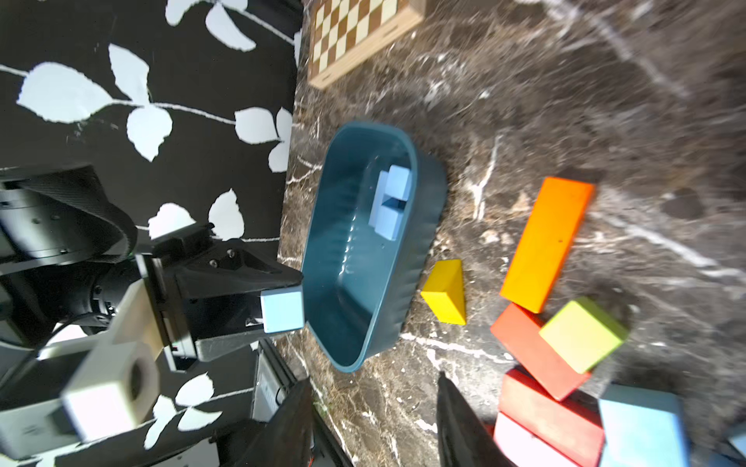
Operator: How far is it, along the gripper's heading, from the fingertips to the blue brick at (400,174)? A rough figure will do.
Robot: 0.21 m
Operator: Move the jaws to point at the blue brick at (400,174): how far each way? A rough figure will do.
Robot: Right by 0.03 m, up by 0.02 m
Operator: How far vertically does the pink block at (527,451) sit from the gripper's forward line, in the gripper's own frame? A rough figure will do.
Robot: Down by 0.12 m
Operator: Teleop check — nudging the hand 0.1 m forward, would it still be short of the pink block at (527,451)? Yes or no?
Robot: No
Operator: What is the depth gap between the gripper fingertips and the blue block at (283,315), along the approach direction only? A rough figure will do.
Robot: 0.09 m
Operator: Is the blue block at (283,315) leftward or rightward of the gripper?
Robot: Left
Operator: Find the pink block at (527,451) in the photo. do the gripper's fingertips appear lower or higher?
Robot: Higher
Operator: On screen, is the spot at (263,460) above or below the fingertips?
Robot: Below
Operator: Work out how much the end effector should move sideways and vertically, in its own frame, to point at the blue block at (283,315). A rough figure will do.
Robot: Left by 0.07 m, down by 0.05 m
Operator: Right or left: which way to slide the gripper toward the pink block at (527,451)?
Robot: Right
